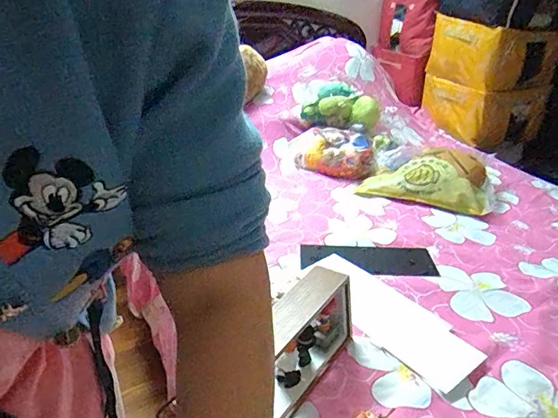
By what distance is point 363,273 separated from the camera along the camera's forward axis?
111.1 cm

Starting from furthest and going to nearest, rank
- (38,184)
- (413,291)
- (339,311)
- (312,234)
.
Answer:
(312,234) → (413,291) → (339,311) → (38,184)

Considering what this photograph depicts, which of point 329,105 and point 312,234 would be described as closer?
point 312,234

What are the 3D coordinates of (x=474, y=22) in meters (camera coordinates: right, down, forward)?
(0.848, -0.805, 1.858)

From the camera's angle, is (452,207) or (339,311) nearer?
(339,311)

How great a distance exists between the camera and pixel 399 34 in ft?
7.330

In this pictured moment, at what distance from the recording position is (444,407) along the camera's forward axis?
775 millimetres

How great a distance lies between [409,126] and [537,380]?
1.426 metres

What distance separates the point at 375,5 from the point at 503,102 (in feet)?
2.711

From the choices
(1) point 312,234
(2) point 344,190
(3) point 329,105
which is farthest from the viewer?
(3) point 329,105

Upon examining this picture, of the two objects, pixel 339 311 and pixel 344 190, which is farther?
pixel 344 190

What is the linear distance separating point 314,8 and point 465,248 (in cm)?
161.9

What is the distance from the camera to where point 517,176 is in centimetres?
159.6

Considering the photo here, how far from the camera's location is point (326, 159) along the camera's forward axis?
1.628 meters

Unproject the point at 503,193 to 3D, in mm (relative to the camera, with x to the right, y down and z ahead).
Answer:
(781, -55, 1494)

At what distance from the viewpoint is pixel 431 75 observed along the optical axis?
6.901ft

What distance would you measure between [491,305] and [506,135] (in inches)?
47.61

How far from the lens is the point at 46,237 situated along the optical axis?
0.233m

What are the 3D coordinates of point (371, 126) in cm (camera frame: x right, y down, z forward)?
(37.6, -33.3, 174.4)

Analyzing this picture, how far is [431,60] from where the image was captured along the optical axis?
2093mm

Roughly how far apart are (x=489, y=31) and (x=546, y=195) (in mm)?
762

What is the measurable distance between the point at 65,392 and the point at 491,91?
1958 mm

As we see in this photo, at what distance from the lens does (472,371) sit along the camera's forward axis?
2.824ft
